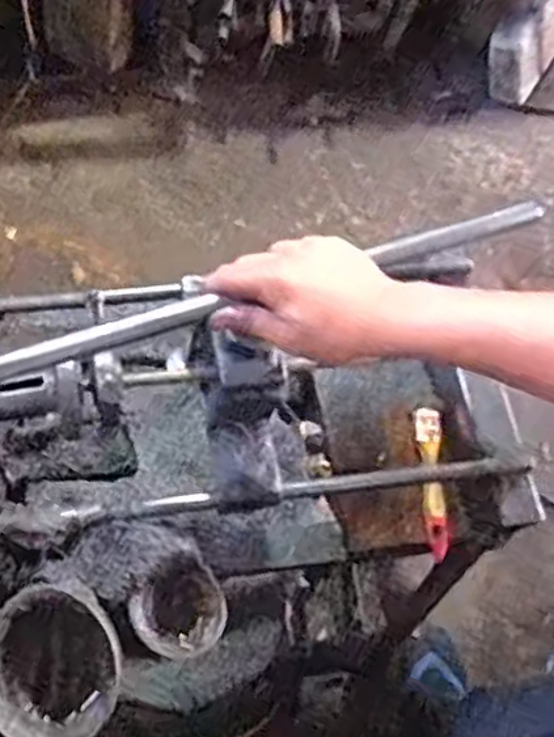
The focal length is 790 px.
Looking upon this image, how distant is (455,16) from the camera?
1661 mm

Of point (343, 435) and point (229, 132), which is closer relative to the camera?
point (343, 435)

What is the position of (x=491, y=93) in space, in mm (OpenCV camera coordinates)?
(467, -609, 1785)

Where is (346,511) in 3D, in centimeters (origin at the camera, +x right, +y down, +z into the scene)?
(6.3, 13.5, 78.1)

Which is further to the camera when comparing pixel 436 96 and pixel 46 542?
pixel 436 96

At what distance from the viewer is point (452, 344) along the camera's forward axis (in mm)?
512

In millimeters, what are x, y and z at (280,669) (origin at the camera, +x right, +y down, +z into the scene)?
(1, 470, 1281)

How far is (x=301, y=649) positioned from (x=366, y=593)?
0.138 metres

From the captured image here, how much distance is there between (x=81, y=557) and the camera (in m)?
0.669

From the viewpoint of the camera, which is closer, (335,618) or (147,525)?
(147,525)

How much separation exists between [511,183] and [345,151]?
367mm

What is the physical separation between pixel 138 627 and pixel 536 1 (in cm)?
151.1

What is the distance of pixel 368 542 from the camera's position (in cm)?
78.4

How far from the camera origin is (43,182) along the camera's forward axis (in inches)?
62.11

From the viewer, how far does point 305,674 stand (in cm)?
128.1

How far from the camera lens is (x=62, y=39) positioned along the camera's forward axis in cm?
153.7

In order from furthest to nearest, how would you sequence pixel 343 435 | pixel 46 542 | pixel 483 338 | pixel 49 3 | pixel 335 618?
1. pixel 49 3
2. pixel 335 618
3. pixel 343 435
4. pixel 46 542
5. pixel 483 338

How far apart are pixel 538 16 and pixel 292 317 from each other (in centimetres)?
144.0

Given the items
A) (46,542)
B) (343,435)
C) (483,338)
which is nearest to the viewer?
(483,338)

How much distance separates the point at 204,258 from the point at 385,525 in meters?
0.908

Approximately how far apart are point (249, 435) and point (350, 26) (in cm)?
122.8

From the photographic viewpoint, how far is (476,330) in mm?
503

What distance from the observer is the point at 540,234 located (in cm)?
172.3
